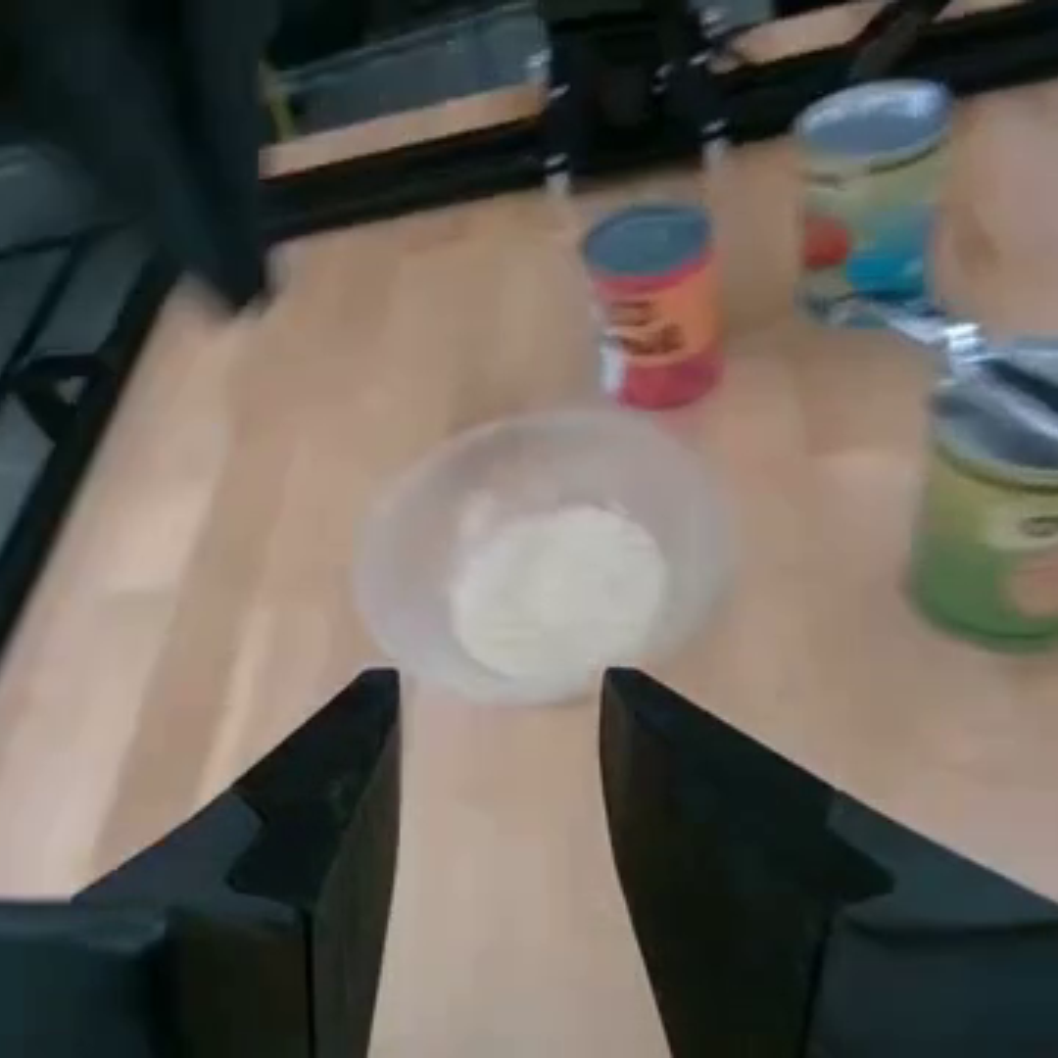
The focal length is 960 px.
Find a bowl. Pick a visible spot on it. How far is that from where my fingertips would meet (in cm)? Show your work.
Where the fingertips would meet: pixel (496, 706), depth ~ 11.0 cm
Bowl: pixel (553, 459), depth ~ 45.5 cm
Forward = object depth - fingertip depth = 45.5 - 11.0 = 34.5 cm
Right of the fingertips ~ 5.9 cm
Down from the fingertips ~ -5.7 cm
Straight-line distance = sqrt(forward**2 + right**2 + down**2) = sqrt(34.5**2 + 5.9**2 + (-5.7)**2) = 35.5 cm
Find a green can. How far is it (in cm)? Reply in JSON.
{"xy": [1024, 509], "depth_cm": 30.8}
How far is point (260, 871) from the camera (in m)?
0.06
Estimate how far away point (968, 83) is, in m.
0.61
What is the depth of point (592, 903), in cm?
34.5
